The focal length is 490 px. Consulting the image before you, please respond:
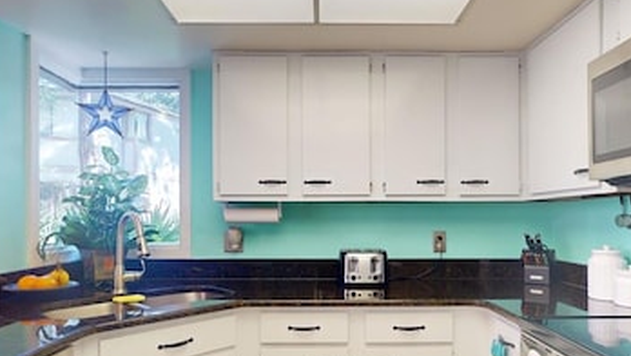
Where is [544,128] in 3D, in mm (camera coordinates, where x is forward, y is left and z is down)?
(2292, -1081, -228)

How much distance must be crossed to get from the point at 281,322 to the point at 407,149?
1087 millimetres

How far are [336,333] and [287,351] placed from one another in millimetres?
233

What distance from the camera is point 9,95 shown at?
2.27 m

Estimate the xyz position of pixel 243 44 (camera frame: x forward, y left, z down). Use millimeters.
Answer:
(2498, 350, -651)

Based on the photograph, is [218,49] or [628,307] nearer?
[628,307]

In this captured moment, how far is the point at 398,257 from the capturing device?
2800 millimetres

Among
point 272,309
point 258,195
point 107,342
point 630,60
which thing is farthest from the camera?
point 258,195

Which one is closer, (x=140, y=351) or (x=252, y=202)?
(x=140, y=351)

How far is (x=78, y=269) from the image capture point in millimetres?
2465

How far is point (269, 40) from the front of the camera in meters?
2.45

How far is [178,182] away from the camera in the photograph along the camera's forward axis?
2918 millimetres

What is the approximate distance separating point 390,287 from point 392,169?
24.2 inches

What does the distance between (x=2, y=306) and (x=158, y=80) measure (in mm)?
1468

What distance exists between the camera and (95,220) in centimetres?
244

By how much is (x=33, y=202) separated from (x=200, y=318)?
1067 mm

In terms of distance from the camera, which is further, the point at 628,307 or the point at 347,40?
the point at 347,40

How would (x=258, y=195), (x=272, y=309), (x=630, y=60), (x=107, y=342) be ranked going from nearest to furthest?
(x=630, y=60) → (x=107, y=342) → (x=272, y=309) → (x=258, y=195)

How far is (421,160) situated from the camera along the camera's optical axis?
8.36 ft

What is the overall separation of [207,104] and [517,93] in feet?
5.67

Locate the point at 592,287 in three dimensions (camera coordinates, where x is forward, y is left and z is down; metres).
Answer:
(1.99, -1.17, 0.46)

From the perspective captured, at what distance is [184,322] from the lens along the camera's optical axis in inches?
76.5

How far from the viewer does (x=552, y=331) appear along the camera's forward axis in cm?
148
